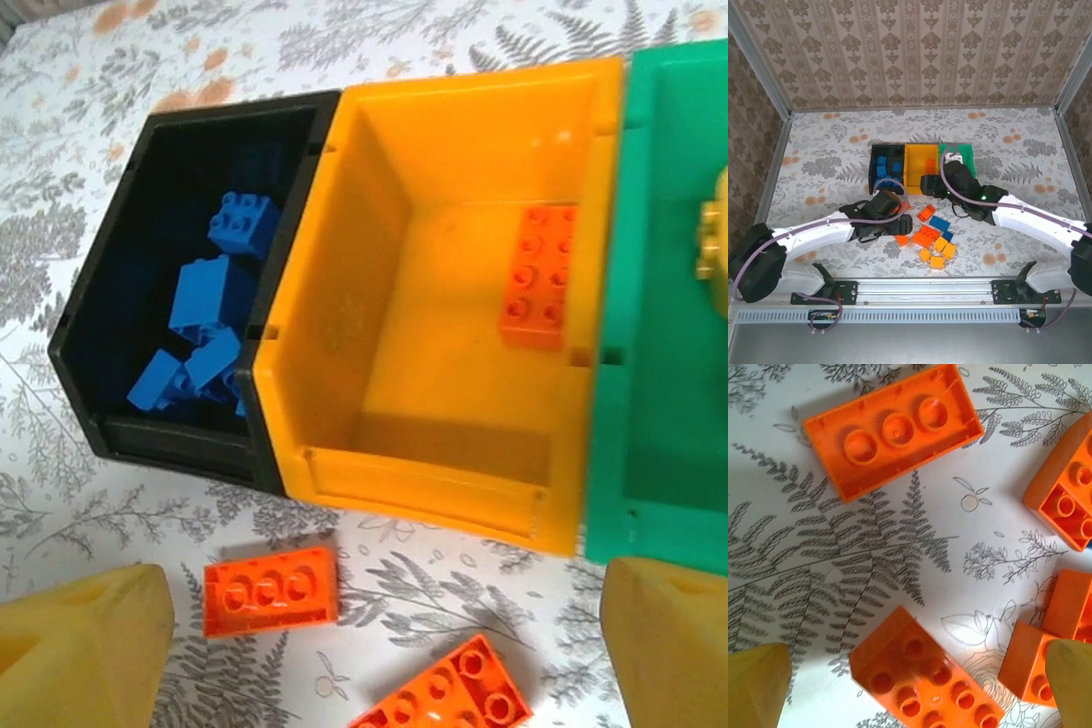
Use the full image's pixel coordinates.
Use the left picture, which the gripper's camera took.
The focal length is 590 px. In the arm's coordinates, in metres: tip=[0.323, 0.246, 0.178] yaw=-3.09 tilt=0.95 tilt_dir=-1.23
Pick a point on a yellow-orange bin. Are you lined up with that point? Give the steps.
Yellow-orange bin: at (428, 478)
Going straight down, the gripper lands at: (544, 624)
Error right in the image ≈ -0.028 m
Error up in the image ≈ 0.051 m
Image right, in the arm's axes = (cos(yaw), sin(yaw)) = (cos(-3.09), sin(-3.09)) = (-0.999, -0.052)
Image up, in the arm's axes = (-sin(yaw), cos(yaw)) = (0.052, -0.999)
Move = error right · image right + error up · image up = -0.028 · (-0.999, -0.052) + 0.051 · (0.052, -0.999) = (0.031, -0.049) m
New position = tip + move = (0.323, 0.246) + (0.031, -0.049) = (0.354, 0.197) m
Distance to move = √(0.031² + (-0.049)²) = 0.058 m
Lined up (within 0.02 m)? 0.058 ≥ 0.02, so no
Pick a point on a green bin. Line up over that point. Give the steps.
Green bin: at (678, 531)
Going straight down, the gripper lands at: (544, 624)
Error right in the image ≈ 0.052 m
Error up in the image ≈ 0.023 m
Image right, in the arm's axes = (cos(yaw), sin(yaw)) = (cos(-3.09), sin(-3.09)) = (-0.999, -0.052)
Image up, in the arm's axes = (-sin(yaw), cos(yaw)) = (0.052, -0.999)
Move = error right · image right + error up · image up = 0.052 · (-0.999, -0.052) + 0.023 · (0.052, -0.999) = (-0.051, -0.026) m
New position = tip + move = (0.323, 0.246) + (-0.051, -0.026) = (0.272, 0.220) m
Distance to move = √((-0.051)² + (-0.026)²) = 0.057 m
Lined up before moving (within 0.02 m)? 0.057 ≥ 0.02, so no
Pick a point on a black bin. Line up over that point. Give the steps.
Black bin: at (94, 358)
Going straight down, the gripper lands at: (544, 624)
Error right in the image ≈ -0.190 m
Error up in the image ≈ 0.125 m
Image right, in the arm's axes = (cos(yaw), sin(yaw)) = (cos(-3.09), sin(-3.09)) = (-0.999, -0.052)
Image up, in the arm's axes = (-sin(yaw), cos(yaw)) = (0.052, -0.999)
Move = error right · image right + error up · image up = -0.190 · (-0.999, -0.052) + 0.125 · (0.052, -0.999) = (0.196, -0.115) m
New position = tip + move = (0.323, 0.246) + (0.196, -0.115) = (0.519, 0.131) m
Distance to move = √(0.196² + (-0.115)²) = 0.227 m
Lined up before moving (within 0.02 m)? 0.227 ≥ 0.02, so no
